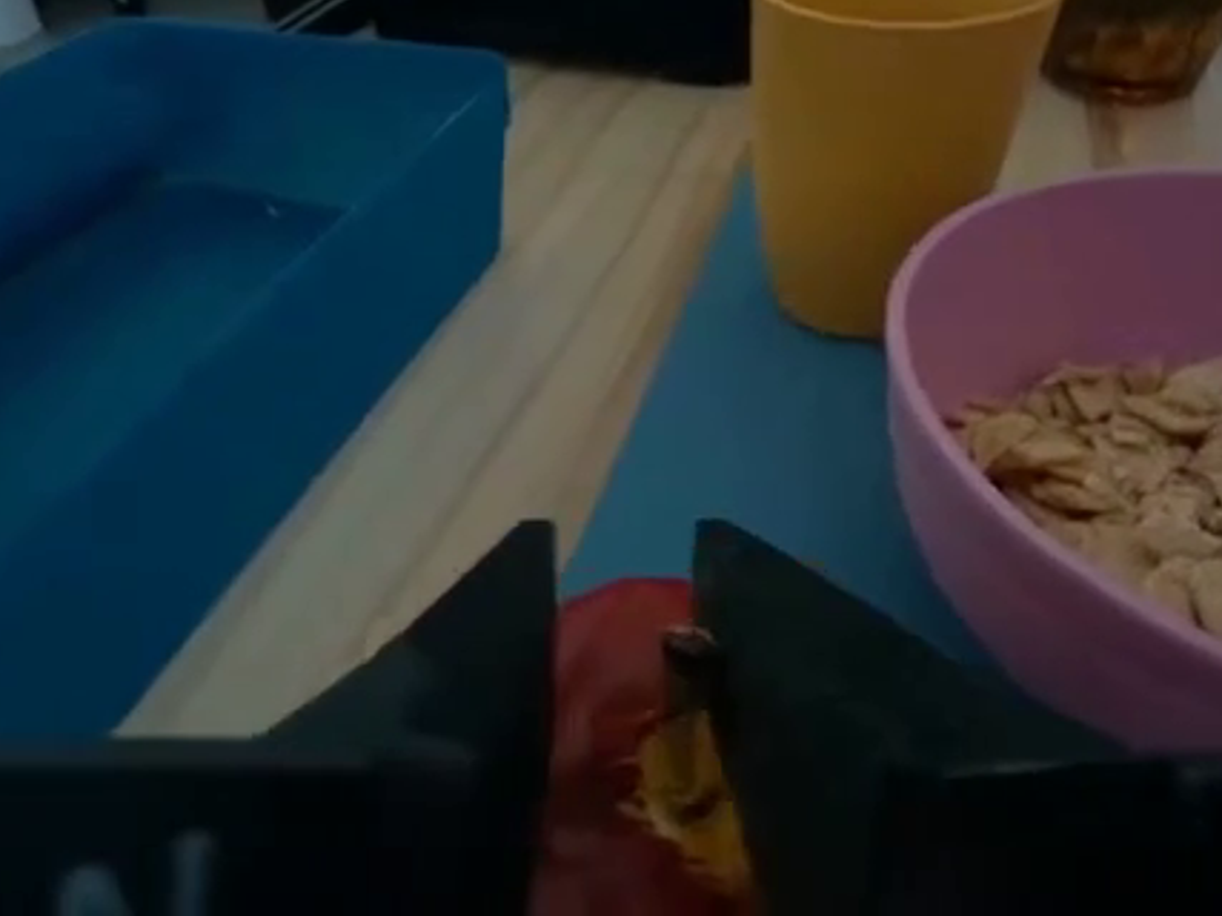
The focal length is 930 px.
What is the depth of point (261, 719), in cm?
20.9
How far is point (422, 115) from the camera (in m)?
0.344
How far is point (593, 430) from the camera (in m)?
0.275
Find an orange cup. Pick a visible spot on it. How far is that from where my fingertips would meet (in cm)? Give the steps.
Where the fingertips would meet: pixel (641, 572), depth ≈ 11.0 cm
Orange cup: pixel (845, 101), depth ≈ 23.7 cm
Ahead = object depth - fingertip depth = 23.7 - 11.0 = 12.7 cm
Right of the fingertips ≈ 6.4 cm
Down from the fingertips ≈ -9.8 cm
Distance = √(ahead² + right² + down²) = √(12.7² + 6.4² + (-9.8)²) = 17.3 cm
